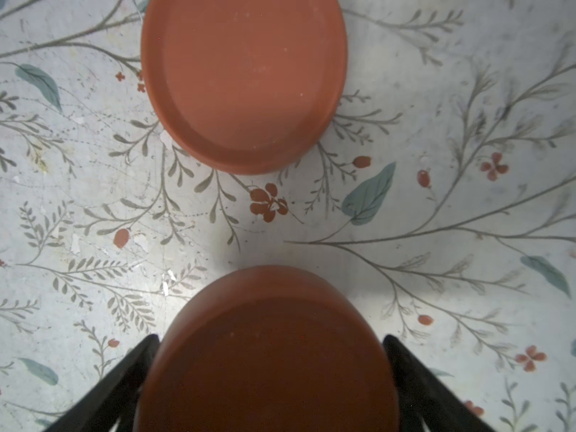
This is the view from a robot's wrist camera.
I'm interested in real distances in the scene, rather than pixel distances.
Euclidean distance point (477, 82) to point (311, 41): 3.1 inches
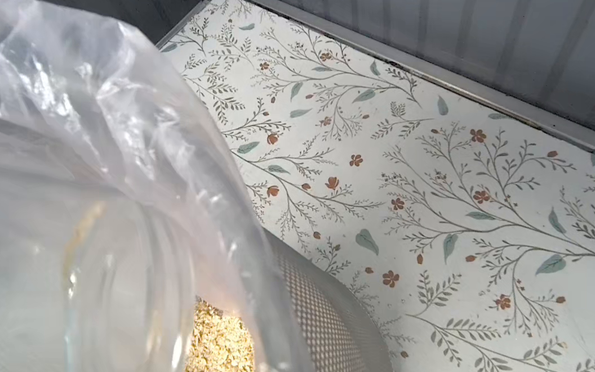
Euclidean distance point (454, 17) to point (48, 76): 17.0 inches
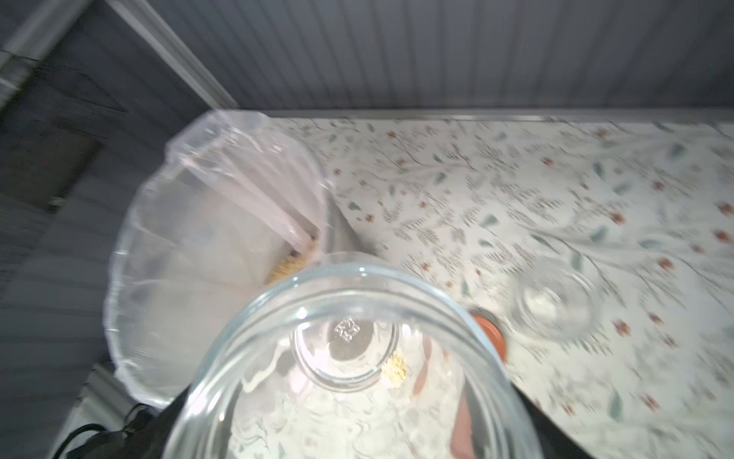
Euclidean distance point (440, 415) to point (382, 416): 1.2 inches
